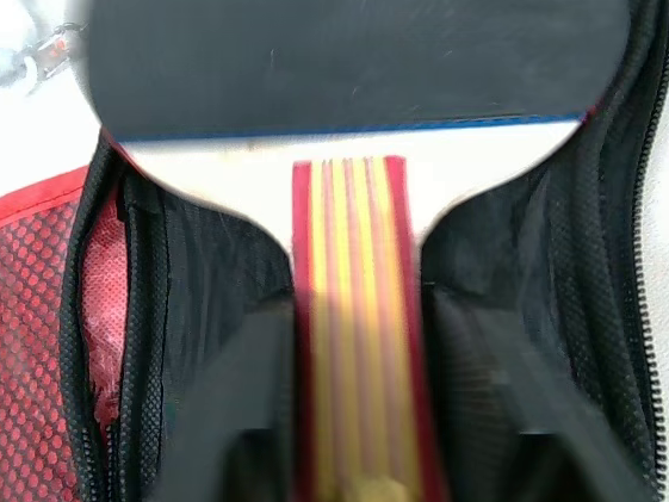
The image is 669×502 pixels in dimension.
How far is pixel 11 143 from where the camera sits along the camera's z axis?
184 mm

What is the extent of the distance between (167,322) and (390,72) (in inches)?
3.30

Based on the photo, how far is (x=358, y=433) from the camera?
76 millimetres

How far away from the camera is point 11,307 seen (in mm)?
136

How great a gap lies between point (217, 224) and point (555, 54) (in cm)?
9.2

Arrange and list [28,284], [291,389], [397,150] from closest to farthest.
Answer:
[291,389] < [397,150] < [28,284]

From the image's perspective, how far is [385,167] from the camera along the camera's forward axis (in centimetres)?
9.9

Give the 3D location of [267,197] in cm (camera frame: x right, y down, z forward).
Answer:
(-1.4, -1.1, 10.1)

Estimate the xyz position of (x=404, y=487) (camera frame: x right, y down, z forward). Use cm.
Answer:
(1.1, 3.7, 7.4)

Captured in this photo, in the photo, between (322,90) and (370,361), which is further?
(322,90)

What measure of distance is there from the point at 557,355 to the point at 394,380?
0.162ft

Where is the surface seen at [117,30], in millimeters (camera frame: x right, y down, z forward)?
(-53, -54, 113)

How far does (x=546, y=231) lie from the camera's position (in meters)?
0.117

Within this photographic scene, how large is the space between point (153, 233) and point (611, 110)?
5.02 inches

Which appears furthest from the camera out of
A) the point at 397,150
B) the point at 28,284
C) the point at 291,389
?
the point at 28,284

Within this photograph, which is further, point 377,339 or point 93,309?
point 93,309

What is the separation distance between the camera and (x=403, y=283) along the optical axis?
0.288 ft

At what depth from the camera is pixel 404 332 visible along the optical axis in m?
0.084

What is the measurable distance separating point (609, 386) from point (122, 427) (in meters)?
0.115

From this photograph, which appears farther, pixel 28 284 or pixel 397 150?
pixel 28 284

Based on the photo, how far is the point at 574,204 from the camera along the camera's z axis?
0.118 m

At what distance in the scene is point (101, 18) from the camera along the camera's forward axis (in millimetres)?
113

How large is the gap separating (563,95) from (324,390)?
84 mm
